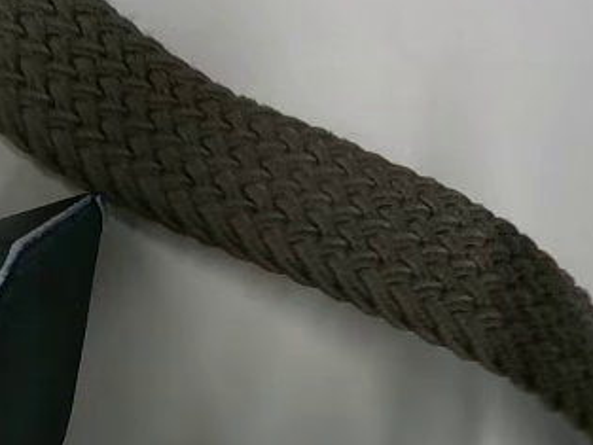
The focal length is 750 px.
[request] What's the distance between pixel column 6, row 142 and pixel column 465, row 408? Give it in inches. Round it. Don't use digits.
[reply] Three inches
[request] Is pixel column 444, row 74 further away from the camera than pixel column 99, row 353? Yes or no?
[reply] Yes
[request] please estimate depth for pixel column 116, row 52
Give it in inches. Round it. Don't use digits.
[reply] Four inches
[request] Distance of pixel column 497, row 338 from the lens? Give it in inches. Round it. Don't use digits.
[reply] Four inches
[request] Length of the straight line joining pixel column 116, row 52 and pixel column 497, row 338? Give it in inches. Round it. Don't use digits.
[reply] Three inches
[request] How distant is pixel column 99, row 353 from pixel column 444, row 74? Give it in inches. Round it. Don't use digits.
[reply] Four inches
